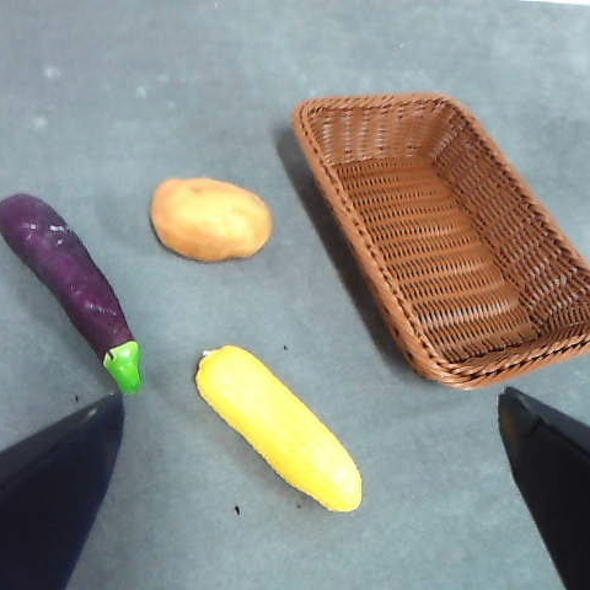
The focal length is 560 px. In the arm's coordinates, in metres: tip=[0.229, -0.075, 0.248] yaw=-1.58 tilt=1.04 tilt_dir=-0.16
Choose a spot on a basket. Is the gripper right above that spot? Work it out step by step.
Basket: pixel (488, 298)
Going straight down, the gripper lands: below the picture
Gap right in the picture: about 0.215 m
Gap up in the picture: about 0.241 m
Picture right, in the arm's axes = (cos(yaw), sin(yaw)) = (cos(-1.58), sin(-1.58)) = (-0.009, -1.000)
Picture up, in the arm's axes = (-sin(yaw), cos(yaw)) = (1.000, -0.009)
Move = gap right * picture right + gap up * picture up = 0.215 * (-0.009, -1.000) + 0.241 * (1.000, -0.009) = (0.239, -0.217) m
Target = tip + move = (0.229, -0.075) + (0.239, -0.217) = (0.468, -0.292) m
Distance to move = sqrt(0.239^2 + (-0.217)^2) = 0.323 m
Lined up (within 0.02 m)? 0.323 >= 0.02, so no
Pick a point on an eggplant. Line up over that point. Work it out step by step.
Eggplant: pixel (39, 236)
Going straight down, the gripper lands: below the picture
Gap right in the picture: about -0.141 m
Gap up in the picture: about 0.203 m
Picture right, in the arm's axes = (cos(yaw), sin(yaw)) = (cos(-1.58), sin(-1.58)) = (-0.009, -1.000)
Picture up, in the arm's axes = (-sin(yaw), cos(yaw)) = (1.000, -0.009)
Move = gap right * picture right + gap up * picture up = -0.141 * (-0.009, -1.000) + 0.203 * (1.000, -0.009) = (0.204, 0.139) m
Target = tip + move = (0.229, -0.075) + (0.204, 0.139) = (0.433, 0.064) m
Distance to move = sqrt(0.204^2 + 0.139^2) = 0.247 m
Lined up to begin with (within 0.02 m)? 0.247 >= 0.02, so no
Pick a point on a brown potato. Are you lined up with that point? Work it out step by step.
Brown potato: pixel (209, 220)
Going straight down, the gripper lands: below the picture
Gap right in the picture: about -0.033 m
Gap up in the picture: about 0.235 m
Picture right, in the arm's axes = (cos(yaw), sin(yaw)) = (cos(-1.58), sin(-1.58)) = (-0.009, -1.000)
Picture up, in the arm's axes = (-sin(yaw), cos(yaw)) = (1.000, -0.009)
Move = gap right * picture right + gap up * picture up = -0.033 * (-0.009, -1.000) + 0.235 * (1.000, -0.009) = (0.235, 0.031) m
Target = tip + move = (0.229, -0.075) + (0.235, 0.031) = (0.464, -0.044) m
Distance to move = sqrt(0.235^2 + 0.031^2) = 0.237 m
Lined up (within 0.02 m)? 0.237 >= 0.02, so no
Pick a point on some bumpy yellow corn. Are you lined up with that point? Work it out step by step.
Bumpy yellow corn: pixel (236, 384)
Going straight down, the gripper lands: below the picture
Gap right in the picture: about -0.001 m
Gap up in the picture: about 0.112 m
Picture right, in the arm's axes = (cos(yaw), sin(yaw)) = (cos(-1.58), sin(-1.58)) = (-0.009, -1.000)
Picture up, in the arm's axes = (-sin(yaw), cos(yaw)) = (1.000, -0.009)
Move = gap right * picture right + gap up * picture up = -0.001 * (-0.009, -1.000) + 0.112 * (1.000, -0.009) = (0.112, 0.000) m
Target = tip + move = (0.229, -0.075) + (0.112, 0.000) = (0.341, -0.075) m
Distance to move = sqrt(0.112^2 + 0.000^2) = 0.112 m
Lined up (within 0.02 m)? 0.112 >= 0.02, so no
